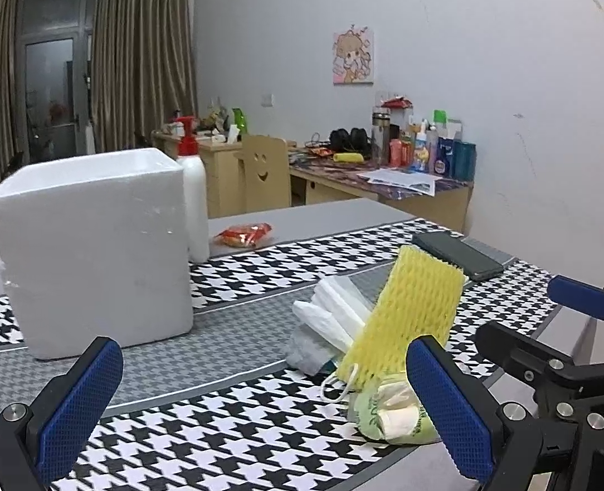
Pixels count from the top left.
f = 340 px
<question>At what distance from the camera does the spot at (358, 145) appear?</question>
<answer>4.9ft.</answer>
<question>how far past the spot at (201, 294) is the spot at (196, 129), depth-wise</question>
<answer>8.1ft.</answer>
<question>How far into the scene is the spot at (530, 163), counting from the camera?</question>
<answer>3.3ft.</answer>
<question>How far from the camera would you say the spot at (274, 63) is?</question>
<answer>7.1ft.</answer>
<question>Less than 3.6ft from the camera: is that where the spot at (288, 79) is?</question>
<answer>No.</answer>
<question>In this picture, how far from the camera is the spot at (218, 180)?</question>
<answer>6.4ft.</answer>
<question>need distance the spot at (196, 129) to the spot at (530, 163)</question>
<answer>8.8ft.</answer>
